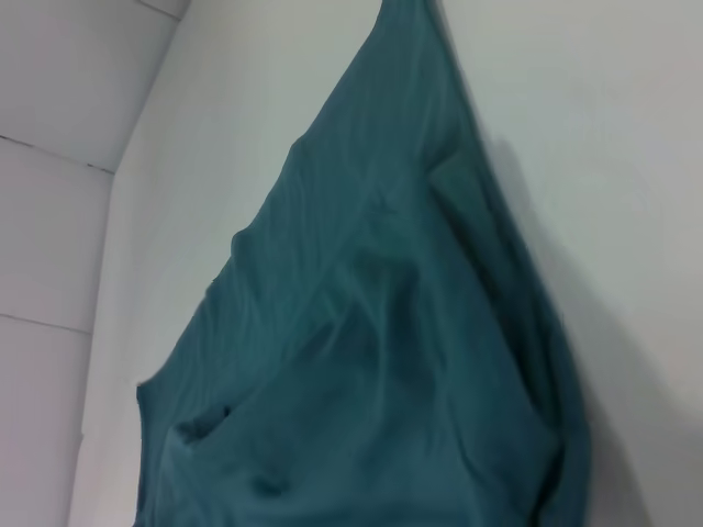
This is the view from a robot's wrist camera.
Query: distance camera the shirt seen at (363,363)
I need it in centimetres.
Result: It's about 35.4 cm away.
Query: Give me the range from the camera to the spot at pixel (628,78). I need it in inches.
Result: Its depth is about 10.0 in.
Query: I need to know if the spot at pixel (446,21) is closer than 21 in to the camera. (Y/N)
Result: Y
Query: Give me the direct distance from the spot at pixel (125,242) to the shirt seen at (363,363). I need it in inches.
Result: I'd say 34.0 in.
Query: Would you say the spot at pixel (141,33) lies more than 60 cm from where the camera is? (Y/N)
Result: Y
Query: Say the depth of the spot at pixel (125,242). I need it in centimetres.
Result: Estimated at 112.0 cm.
